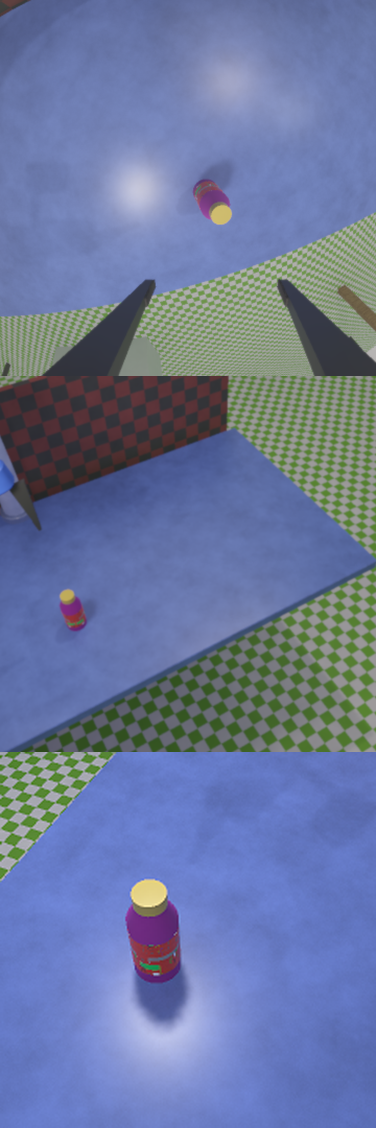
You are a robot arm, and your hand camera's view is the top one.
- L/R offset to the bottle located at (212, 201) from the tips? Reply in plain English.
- About 0.6 cm left.
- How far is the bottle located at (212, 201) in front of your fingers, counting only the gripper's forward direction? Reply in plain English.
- Around 19.0 cm to go.
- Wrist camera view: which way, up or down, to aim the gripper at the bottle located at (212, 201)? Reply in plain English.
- Looks like up.
